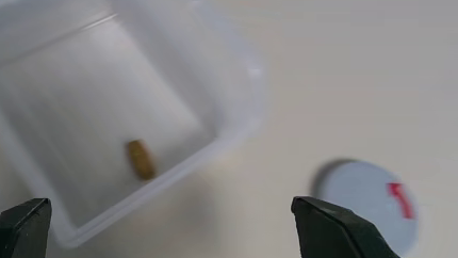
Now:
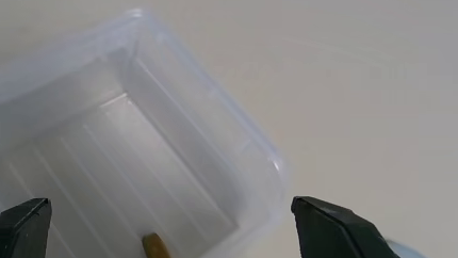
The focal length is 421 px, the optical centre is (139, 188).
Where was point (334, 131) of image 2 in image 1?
[314, 56]
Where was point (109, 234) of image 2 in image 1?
[95, 140]
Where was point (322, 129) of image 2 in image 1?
[302, 53]
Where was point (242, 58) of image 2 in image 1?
out of view
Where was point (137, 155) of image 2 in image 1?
[123, 70]
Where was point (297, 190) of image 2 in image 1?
[275, 108]
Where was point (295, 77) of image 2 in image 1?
[280, 3]
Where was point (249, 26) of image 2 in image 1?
out of view
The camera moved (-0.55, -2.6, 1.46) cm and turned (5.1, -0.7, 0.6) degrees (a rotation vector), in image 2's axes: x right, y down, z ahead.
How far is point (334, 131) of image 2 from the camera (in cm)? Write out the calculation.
Same point in image 1: (314, 56)
Lens distortion: small
Corrected for the turn = (314, 56) rotated by (-5.1, 0.7, -0.6) degrees = (315, 94)
Disparity in y = 94 - 131 = -37 px
Pixels from centre = 94 - 188 = -94 px
Depth = (focal length · move down - pixels from centre · move ahead) / disparity = (421 · (-2.6) - (-94) · 1.46) / (-37) = (-1094.6 - (-137.24)) / (-37) = -957.36 / (-37) = 25.9 cm
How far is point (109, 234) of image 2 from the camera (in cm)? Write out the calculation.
Same point in image 1: (95, 140)
Lens distortion: small
Corrected for the turn = (95, 140) rotated by (-5.1, 0.7, -0.6) degrees = (100, 178)
Disparity in y = 178 - 234 = -56 px
Pixels from centre = 178 - 188 = -10 px
Depth = (focal length · move down - pixels from centre · move ahead) / disparity = (421 · (-2.6) - (-10) · 1.46) / (-56) = (-1094.6 - (-14.6)) / (-56) = -1080 / (-56) = 19.3 cm
